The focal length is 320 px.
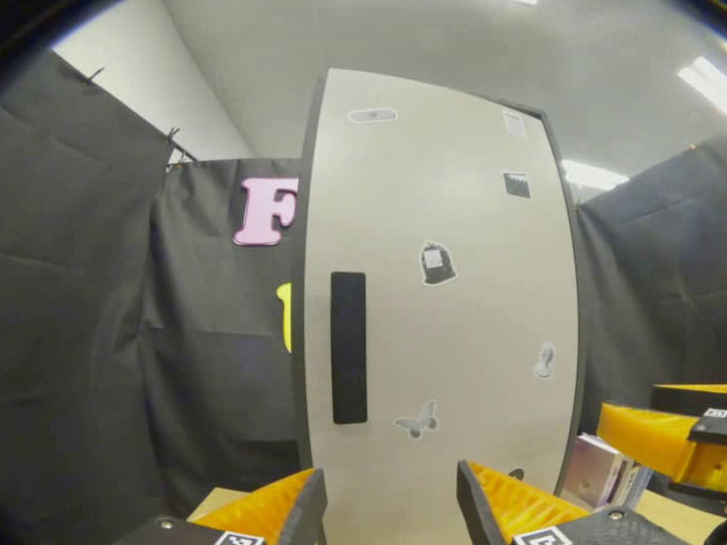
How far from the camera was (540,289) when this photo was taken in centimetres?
37.9

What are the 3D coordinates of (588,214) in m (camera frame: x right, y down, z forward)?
(1.096, -0.364, 1.255)

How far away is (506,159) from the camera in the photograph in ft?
1.38

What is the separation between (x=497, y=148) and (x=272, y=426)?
1.02 meters

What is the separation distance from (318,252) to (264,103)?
2743 mm

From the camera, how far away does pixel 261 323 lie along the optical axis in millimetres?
991

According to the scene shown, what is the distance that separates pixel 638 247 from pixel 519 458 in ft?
4.53

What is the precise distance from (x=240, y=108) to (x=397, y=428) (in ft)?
10.05

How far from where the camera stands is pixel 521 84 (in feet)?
6.33

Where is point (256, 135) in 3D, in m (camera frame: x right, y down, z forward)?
(-1.089, -1.598, 2.809)

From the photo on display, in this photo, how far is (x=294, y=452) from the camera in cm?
84.8

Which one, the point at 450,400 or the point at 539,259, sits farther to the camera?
the point at 539,259

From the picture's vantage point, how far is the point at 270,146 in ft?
9.82

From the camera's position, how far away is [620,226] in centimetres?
115.7

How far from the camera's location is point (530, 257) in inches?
15.26

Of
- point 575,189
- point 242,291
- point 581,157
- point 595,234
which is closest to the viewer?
point 242,291

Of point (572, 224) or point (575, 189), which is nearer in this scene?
point (572, 224)

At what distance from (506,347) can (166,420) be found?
106.4 cm

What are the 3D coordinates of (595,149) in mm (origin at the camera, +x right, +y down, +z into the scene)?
(2289, -1521, 2343)

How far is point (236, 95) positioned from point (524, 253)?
2.86 m

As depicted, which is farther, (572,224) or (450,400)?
(572,224)

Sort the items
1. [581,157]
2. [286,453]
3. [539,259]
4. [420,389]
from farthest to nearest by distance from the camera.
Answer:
[581,157]
[286,453]
[539,259]
[420,389]

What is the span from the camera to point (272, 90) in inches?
85.62
